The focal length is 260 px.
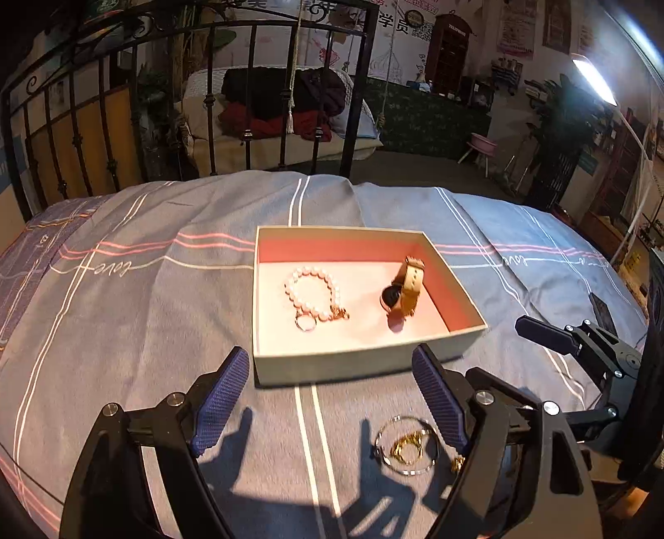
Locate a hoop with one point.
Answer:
(407,446)

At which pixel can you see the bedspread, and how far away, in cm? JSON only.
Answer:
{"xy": [165, 299], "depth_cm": 21.2}

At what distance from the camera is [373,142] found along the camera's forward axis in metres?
1.273

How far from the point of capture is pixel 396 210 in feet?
1.334

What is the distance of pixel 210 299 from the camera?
22.8cm

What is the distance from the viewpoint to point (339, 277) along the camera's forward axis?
284 mm

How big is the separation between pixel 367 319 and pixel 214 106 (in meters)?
1.466

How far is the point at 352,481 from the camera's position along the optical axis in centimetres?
13.4

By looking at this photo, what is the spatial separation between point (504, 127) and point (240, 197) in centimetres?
333.7

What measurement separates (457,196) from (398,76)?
2.559m

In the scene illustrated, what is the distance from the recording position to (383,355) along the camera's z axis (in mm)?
178

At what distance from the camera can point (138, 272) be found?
236mm

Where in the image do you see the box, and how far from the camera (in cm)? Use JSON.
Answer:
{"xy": [365, 360], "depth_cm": 17.8}

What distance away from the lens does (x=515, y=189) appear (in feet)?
7.086

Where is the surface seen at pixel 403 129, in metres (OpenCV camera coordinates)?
(0.697, -1.462, 2.102)

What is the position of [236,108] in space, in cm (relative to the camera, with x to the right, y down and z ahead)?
(-48.6, -87.9, 102.9)

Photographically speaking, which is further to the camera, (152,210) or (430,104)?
(430,104)

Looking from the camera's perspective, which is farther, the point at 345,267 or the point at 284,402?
the point at 345,267

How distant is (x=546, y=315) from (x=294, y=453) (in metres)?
0.368

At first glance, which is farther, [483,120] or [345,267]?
[483,120]
